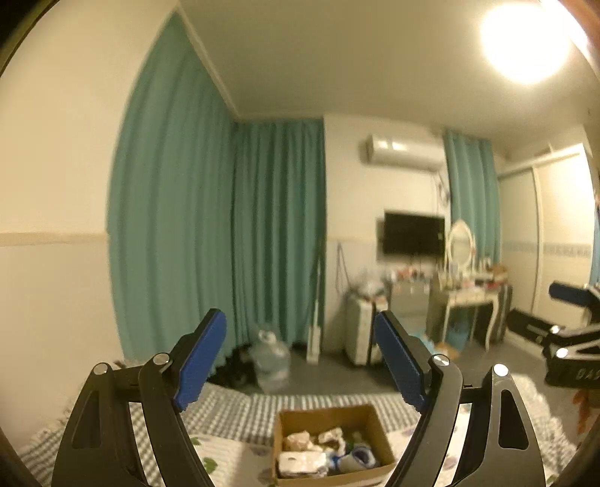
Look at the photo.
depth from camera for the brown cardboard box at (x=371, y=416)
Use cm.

41.3 centimeters.

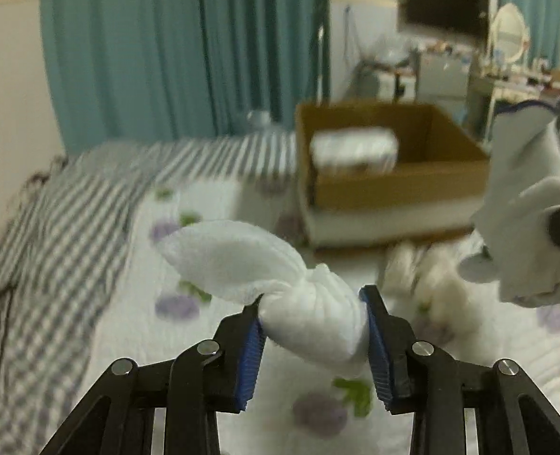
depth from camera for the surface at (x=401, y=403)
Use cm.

6.1 centimeters.

